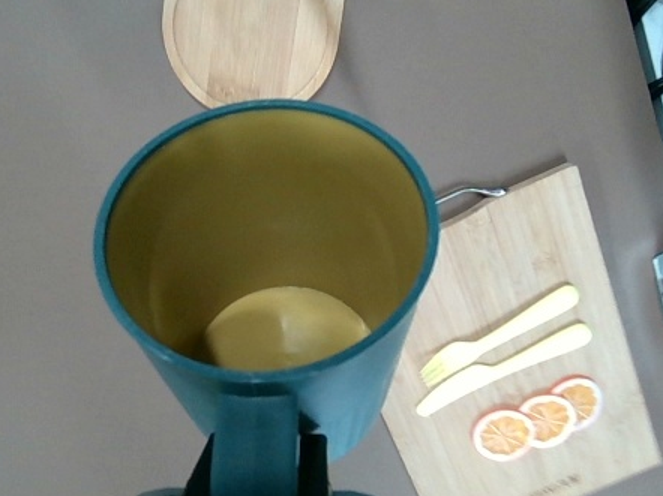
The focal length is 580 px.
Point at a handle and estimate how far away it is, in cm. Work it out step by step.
Pixel: (561, 300)
Edge pixels: (483, 346), (576, 291)
Size in the image = sqrt((576 - 483)**2 + (346 - 291)**2) = 108 px
Real size ~ 9.7 cm
Distance from the camera = focal length * real size / size in the image = 580 * 9.7 / 108 = 52.1 cm
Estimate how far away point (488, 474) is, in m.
0.576
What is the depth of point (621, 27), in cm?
48.3
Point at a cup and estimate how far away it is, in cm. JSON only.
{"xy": [264, 240], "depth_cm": 19.3}
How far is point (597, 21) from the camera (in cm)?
48.0
